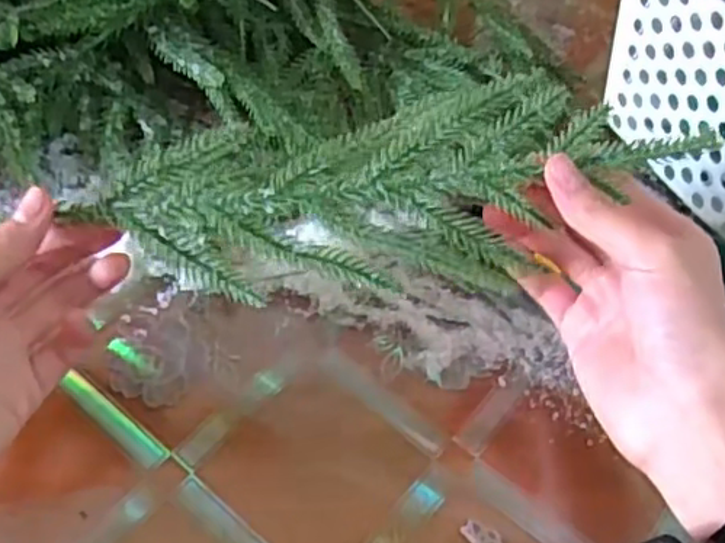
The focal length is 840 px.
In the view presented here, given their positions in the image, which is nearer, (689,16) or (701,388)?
(701,388)

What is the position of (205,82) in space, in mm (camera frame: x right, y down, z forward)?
(-78, -95, 422)

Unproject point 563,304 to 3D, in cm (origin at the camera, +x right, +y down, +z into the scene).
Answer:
(8.1, 1.3, 33.8)

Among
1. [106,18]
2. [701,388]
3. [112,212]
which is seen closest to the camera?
[701,388]

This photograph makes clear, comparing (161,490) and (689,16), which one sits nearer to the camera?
(161,490)

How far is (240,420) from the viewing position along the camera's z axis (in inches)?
13.62

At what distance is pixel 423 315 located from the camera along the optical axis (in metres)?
0.375

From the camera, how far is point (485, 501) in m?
0.328

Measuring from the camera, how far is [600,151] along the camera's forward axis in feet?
1.014

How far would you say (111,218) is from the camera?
308 millimetres

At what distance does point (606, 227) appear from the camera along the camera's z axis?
29.4 cm

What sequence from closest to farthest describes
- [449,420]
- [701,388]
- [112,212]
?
[701,388], [112,212], [449,420]

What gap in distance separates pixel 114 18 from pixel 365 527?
279 mm

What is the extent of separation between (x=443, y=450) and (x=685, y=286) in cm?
12.1

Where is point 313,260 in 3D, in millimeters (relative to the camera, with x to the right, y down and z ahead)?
(-18, -4, 311)

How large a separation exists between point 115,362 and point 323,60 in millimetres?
203

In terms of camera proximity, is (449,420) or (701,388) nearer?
(701,388)

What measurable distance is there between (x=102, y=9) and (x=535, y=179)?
9.52 inches

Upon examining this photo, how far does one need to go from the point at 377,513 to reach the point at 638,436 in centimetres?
10.3

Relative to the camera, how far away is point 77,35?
424mm

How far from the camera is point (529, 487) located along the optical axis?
0.369 meters

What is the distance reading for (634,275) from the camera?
0.283 meters

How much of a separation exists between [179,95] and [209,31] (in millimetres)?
40
